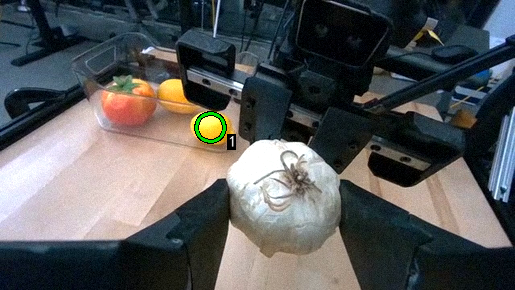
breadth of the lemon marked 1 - 2.3 inches
